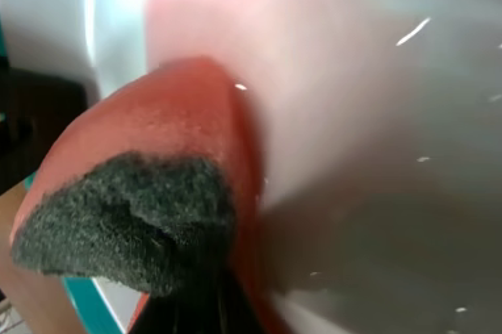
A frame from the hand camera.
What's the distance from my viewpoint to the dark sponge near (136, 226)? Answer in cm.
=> The dark sponge near (136, 226) is at a depth of 7.4 centimeters.
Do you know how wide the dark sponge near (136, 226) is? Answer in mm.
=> The physical width of the dark sponge near (136, 226) comes out to 23 millimeters.
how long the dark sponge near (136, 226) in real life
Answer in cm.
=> The estimated length of the dark sponge near (136, 226) is 3.7 centimeters.
